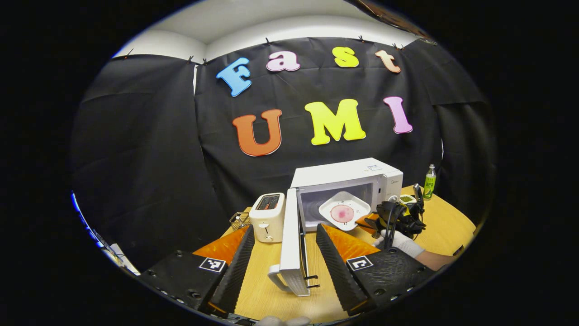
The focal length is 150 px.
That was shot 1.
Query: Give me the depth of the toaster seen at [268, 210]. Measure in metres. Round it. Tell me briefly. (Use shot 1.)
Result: Depth: 0.48 m.
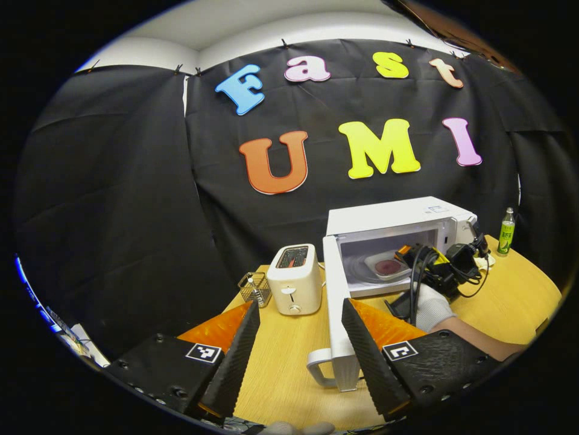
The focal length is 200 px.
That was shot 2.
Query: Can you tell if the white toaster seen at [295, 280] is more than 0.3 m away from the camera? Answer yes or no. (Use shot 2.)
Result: Yes.
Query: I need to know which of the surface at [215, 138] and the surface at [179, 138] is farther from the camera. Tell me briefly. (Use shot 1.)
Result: The surface at [215, 138], by depth.
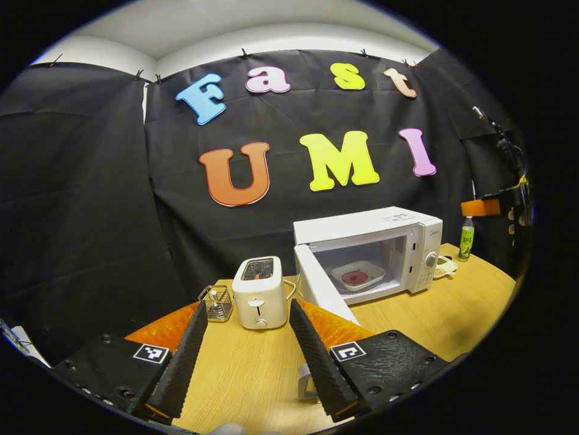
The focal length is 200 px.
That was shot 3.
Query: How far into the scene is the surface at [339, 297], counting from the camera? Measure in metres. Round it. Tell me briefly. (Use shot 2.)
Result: It's roughly 0.21 m from the lens.
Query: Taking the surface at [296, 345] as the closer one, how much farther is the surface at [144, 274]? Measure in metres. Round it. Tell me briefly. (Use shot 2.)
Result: 0.20 m, approximately.
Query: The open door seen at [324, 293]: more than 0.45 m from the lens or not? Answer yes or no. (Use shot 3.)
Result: No.
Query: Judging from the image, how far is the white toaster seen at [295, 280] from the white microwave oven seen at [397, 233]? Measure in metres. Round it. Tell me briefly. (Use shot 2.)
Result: Roughly 0.27 m.
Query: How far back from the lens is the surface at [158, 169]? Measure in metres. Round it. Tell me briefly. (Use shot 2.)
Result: About 0.64 m from the camera.
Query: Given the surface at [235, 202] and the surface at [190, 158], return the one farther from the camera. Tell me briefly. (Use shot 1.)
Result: That would be the surface at [235, 202].
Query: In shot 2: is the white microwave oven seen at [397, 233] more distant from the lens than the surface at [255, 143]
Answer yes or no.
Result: No.
